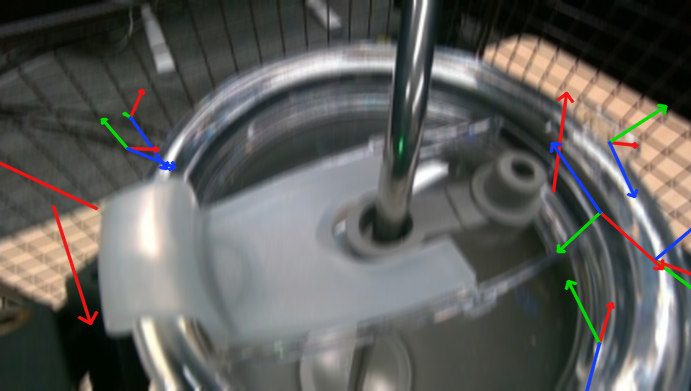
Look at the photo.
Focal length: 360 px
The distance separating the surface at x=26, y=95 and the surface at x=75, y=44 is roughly 0.32 metres.
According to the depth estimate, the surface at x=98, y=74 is 1.41 metres from the camera.
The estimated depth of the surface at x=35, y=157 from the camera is 1.16 metres.
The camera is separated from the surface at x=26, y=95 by 1.32 metres.
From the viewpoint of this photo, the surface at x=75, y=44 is 1.48 metres away.
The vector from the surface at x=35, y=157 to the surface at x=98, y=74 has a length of 0.45 metres.
